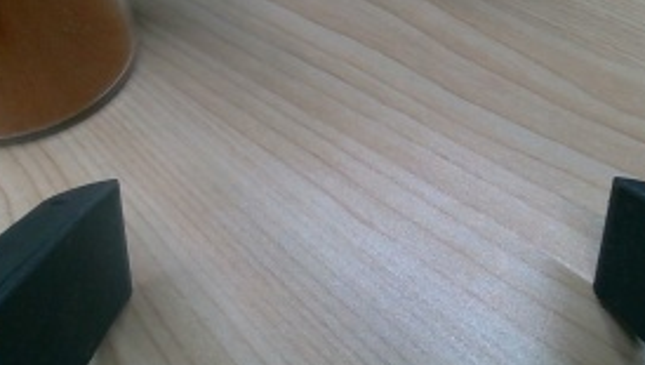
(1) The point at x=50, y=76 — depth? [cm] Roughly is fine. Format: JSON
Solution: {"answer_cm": 8}
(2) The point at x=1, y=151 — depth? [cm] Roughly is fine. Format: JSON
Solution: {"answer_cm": 9}
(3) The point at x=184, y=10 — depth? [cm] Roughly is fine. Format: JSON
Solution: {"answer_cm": 11}
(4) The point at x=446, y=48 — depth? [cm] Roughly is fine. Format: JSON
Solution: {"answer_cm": 11}
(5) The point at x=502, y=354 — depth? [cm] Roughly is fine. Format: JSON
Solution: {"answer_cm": 7}
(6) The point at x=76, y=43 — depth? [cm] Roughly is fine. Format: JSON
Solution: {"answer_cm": 9}
